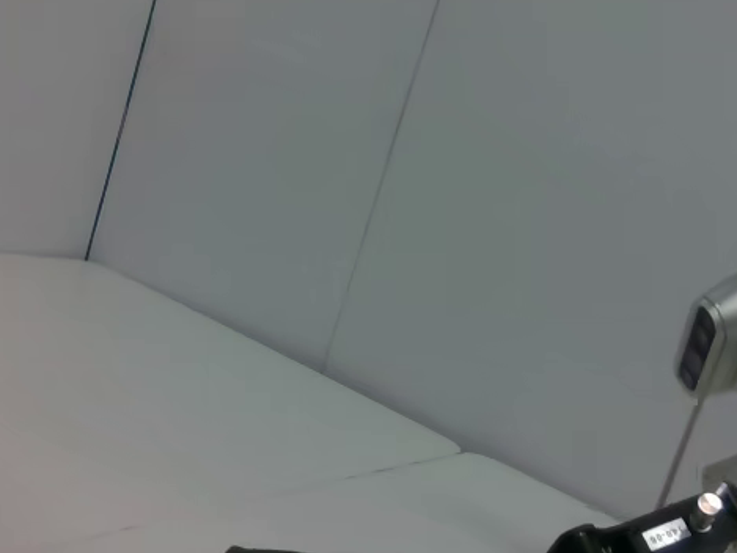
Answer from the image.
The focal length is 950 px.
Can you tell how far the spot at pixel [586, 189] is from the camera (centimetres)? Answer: It's 92.6 cm away.
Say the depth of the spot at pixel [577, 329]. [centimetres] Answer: Maybe 92.4 cm.
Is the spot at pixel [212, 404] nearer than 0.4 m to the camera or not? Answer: no
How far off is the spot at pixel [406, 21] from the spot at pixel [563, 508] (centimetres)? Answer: Around 52.6 cm, point to point.
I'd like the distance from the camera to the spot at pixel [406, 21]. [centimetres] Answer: Approximately 103.1 cm.
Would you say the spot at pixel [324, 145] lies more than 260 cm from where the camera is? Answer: no
